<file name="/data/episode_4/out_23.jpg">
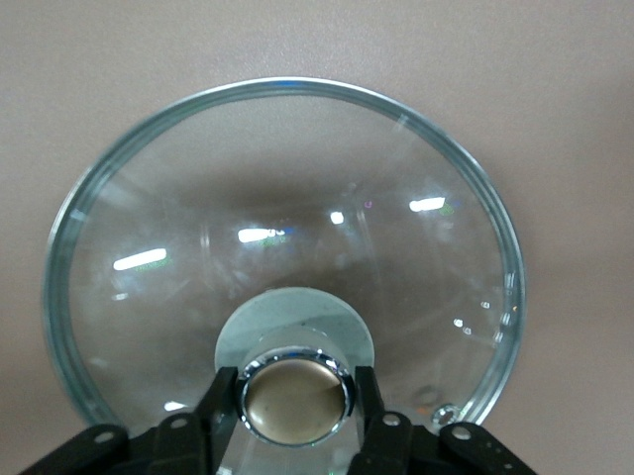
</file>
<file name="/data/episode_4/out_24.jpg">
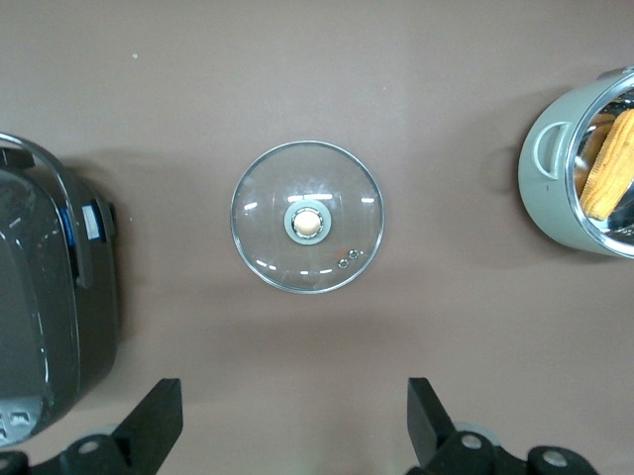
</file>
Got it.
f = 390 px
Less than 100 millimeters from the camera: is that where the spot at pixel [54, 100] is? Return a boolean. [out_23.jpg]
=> False
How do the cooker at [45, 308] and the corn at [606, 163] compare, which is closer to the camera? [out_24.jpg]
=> The cooker
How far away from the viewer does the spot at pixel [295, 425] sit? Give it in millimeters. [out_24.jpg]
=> 652 millimeters
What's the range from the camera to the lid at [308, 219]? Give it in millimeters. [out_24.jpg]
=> 544 millimeters
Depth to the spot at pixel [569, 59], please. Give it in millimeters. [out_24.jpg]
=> 573 millimeters
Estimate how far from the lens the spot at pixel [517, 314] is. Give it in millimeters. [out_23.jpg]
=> 198 millimeters
